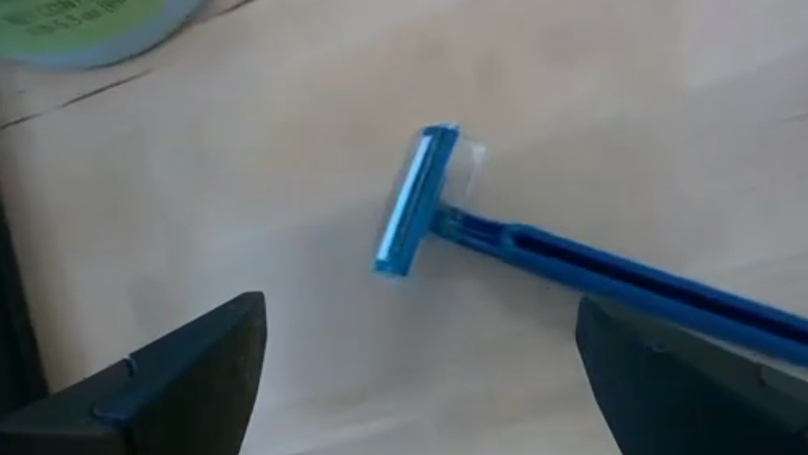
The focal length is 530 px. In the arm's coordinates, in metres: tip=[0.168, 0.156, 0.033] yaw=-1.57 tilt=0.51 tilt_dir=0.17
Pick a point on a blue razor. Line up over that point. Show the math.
Blue razor: pixel (736, 320)
Where the gripper would land: (422, 325)
Offset right in the image ≈ 0.079 m
Offset up in the image ≈ 0.002 m
Image right, in the arm's axes = (cos(yaw), sin(yaw)) = (cos(-1.57), sin(-1.57)) = (0.001, -1.000)
Image up, in the arm's axes = (-sin(yaw), cos(yaw)) = (1.000, 0.001)
Move = offset right × image right + offset up × image up = 0.079 × (0.001, -1.000) + 0.002 × (1.000, 0.001) = (0.002, -0.079) m
New position = tip + move = (0.168, 0.156) + (0.002, -0.079) = (0.170, 0.077) m
Distance to move = √(0.002² + (-0.079)²) = 0.079 m
Already lined up (within 0.02 m)? 0.079 ≥ 0.02, so no
